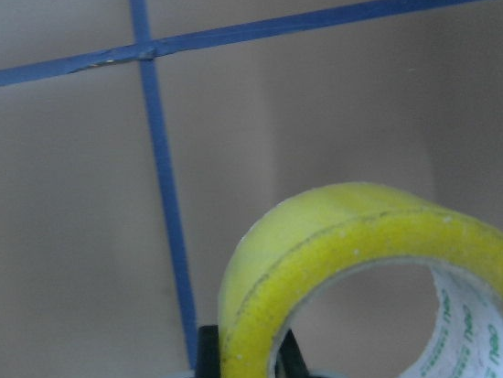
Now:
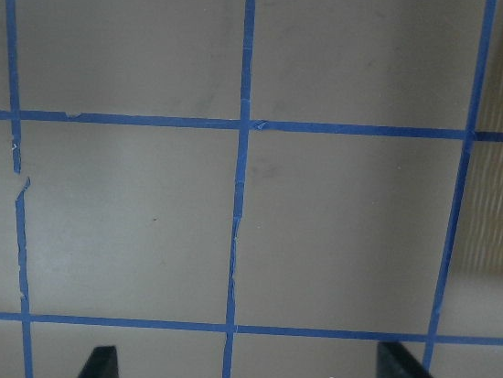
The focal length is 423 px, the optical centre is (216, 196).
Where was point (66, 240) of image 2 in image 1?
out of view
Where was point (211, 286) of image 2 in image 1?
out of view
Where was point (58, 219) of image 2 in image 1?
out of view
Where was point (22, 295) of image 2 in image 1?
out of view
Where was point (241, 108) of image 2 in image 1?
out of view
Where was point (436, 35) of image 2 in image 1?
out of view
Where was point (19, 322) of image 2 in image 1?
out of view
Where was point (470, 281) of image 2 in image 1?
out of view
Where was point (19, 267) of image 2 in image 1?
out of view
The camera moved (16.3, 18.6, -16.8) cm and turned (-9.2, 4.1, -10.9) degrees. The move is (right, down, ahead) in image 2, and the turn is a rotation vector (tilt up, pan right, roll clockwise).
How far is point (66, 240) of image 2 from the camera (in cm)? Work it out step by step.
Same point in image 1: out of view, so can't triangulate
Depth by eye ≈ 48.6 cm
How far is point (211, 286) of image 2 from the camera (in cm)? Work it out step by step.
Same point in image 1: out of view, so can't triangulate
Depth by eye ≈ 49.4 cm
